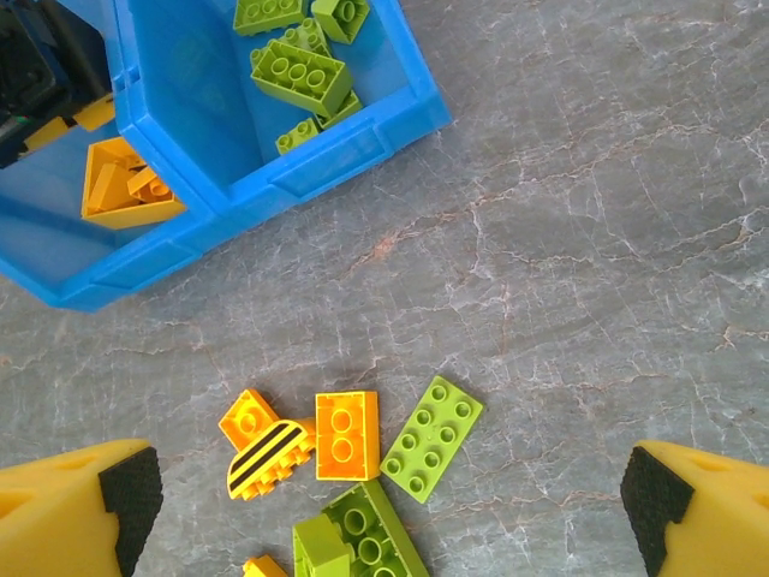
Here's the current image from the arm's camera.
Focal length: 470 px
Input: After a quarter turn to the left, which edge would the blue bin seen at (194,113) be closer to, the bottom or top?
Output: bottom
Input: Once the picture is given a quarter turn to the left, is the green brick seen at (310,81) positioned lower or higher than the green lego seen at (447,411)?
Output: lower
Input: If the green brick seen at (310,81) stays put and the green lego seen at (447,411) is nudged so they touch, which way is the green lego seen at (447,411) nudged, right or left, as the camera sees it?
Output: left
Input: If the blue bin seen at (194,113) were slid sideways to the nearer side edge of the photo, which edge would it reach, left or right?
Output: left
